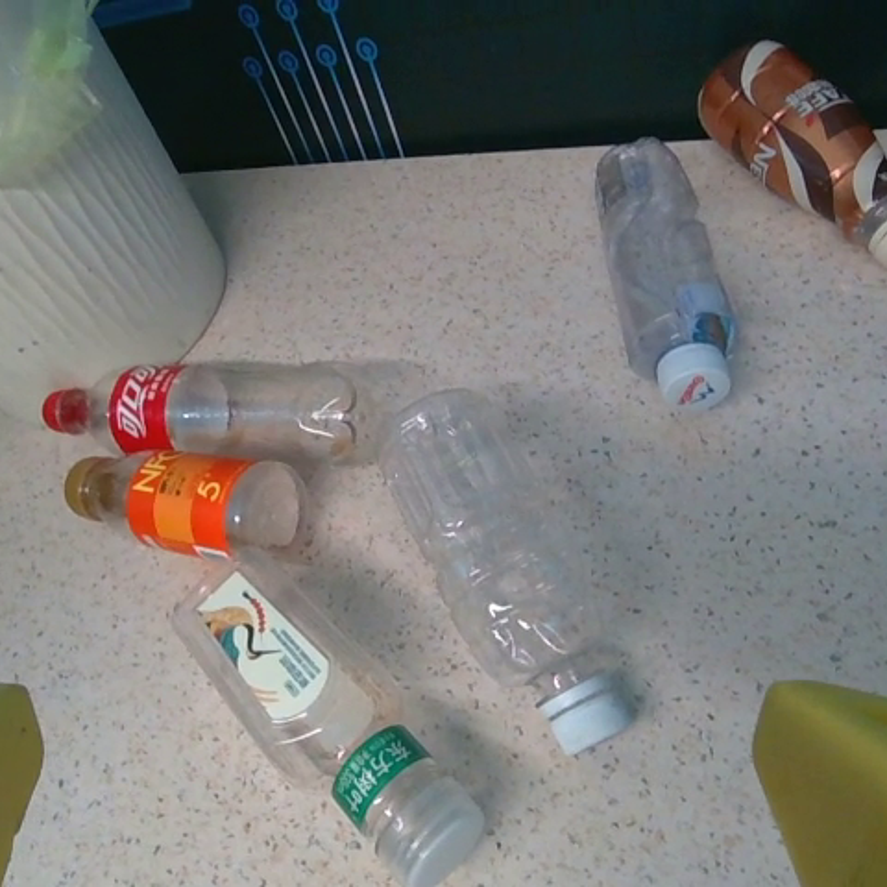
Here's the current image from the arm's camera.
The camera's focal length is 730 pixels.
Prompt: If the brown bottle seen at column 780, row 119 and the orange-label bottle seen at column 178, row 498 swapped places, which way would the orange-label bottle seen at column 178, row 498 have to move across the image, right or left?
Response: right

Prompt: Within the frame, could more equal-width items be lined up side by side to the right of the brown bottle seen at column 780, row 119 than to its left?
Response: no

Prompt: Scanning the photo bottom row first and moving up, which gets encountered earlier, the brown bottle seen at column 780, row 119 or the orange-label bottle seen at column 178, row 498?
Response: the orange-label bottle

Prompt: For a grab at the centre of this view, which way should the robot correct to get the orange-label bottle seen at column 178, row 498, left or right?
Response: left

